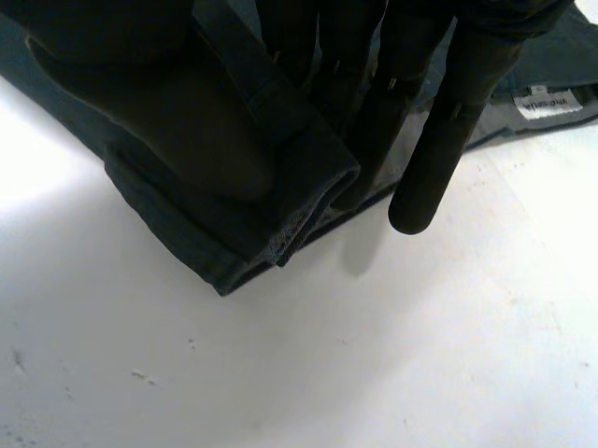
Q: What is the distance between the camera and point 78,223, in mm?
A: Its depth is about 124 mm.
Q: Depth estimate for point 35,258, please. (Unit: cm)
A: I'd say 11.7 cm.
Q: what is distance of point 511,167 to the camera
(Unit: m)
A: Its depth is about 0.211 m.
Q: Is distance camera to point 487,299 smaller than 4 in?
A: no
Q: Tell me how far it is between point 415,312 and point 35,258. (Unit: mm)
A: My estimate is 140 mm.
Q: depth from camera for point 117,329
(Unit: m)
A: It's about 0.117 m away.
